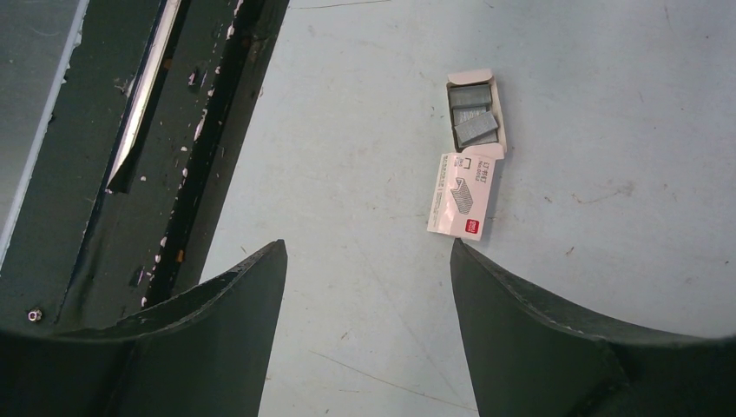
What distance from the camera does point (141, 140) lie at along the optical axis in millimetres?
284

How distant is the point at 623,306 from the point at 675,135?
0.119 m

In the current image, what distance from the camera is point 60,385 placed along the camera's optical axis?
0.148ft

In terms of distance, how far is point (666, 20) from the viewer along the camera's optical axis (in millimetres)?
252

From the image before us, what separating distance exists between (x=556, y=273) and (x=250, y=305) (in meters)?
0.216

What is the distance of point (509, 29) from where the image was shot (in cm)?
26.2

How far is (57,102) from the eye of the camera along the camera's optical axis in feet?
0.938

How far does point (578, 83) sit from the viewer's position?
25.5 cm

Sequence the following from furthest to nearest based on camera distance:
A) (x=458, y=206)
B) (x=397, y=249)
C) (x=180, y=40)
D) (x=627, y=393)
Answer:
(x=180, y=40) > (x=397, y=249) > (x=458, y=206) > (x=627, y=393)

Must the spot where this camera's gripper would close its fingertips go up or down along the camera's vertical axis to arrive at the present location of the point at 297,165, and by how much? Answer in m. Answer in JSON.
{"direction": "up", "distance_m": 0.048}

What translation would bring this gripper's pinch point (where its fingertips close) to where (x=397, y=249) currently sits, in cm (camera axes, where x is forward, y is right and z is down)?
(11.2, 2.0, 1.2)

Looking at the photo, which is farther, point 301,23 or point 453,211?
point 301,23

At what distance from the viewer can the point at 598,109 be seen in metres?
0.253

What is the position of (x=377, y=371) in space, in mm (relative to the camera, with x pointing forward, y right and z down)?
(259, 4, 113)

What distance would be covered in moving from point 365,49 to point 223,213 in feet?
0.521

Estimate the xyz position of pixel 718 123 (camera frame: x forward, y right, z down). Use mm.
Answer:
(245, 230, -56)

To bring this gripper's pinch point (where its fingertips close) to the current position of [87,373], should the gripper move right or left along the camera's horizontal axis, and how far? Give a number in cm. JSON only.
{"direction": "left", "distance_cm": 3.5}

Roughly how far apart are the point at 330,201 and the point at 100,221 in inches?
6.94

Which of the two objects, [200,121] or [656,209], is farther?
[200,121]

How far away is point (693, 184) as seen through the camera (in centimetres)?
24.5

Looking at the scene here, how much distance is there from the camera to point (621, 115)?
251mm

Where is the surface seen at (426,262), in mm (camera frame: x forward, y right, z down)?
(259, 38, 37)

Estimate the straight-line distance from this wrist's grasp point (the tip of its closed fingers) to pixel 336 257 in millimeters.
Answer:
120

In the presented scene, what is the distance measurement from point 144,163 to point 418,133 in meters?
0.206

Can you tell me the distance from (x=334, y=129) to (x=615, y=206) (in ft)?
0.654

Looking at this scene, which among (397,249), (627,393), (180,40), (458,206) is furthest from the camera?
(180,40)
